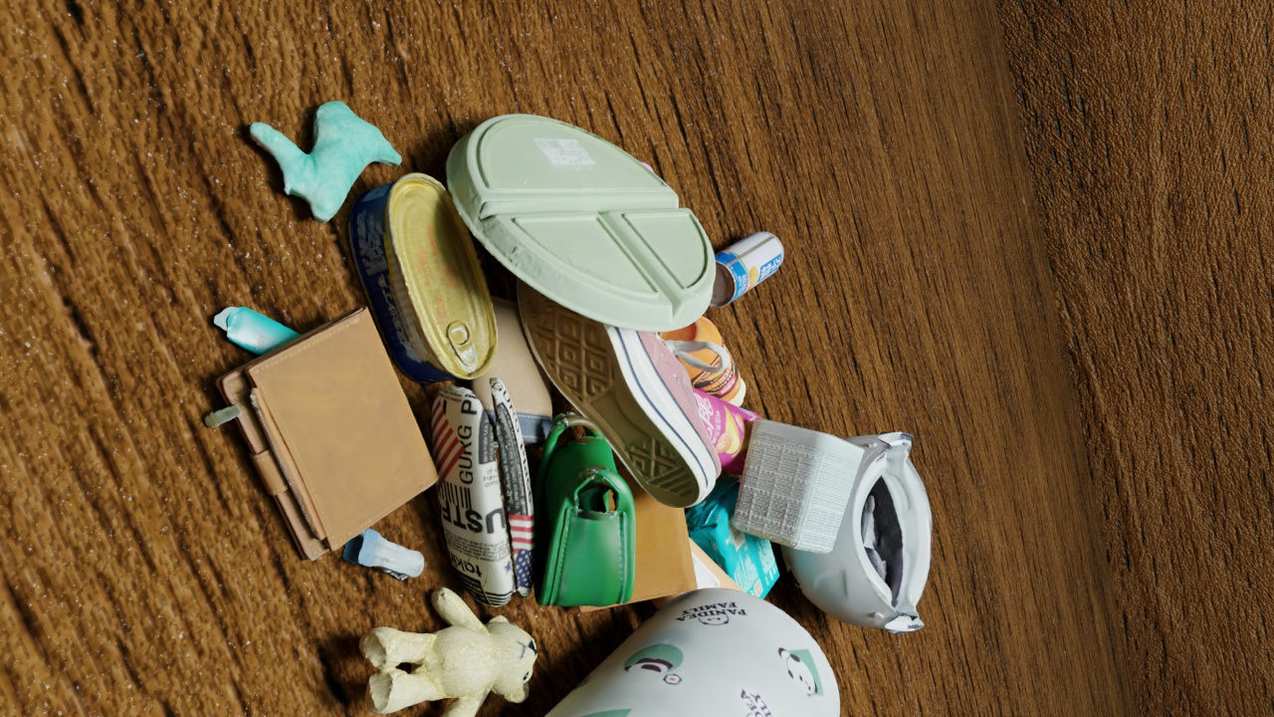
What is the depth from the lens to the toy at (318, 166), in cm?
60.6
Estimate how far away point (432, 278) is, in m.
0.624
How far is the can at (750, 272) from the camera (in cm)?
101.6
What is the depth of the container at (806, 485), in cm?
89.5
